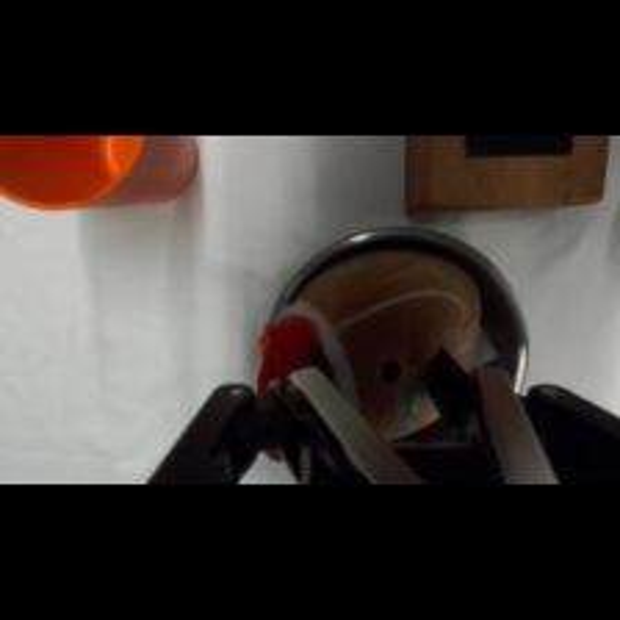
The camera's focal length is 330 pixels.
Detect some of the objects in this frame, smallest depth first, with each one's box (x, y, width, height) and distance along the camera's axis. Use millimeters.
orange cup: [0, 136, 197, 74], 158 mm
metal bowl: [271, 227, 258, 166], 164 mm
wooden block: [407, 136, 202, 77], 165 mm

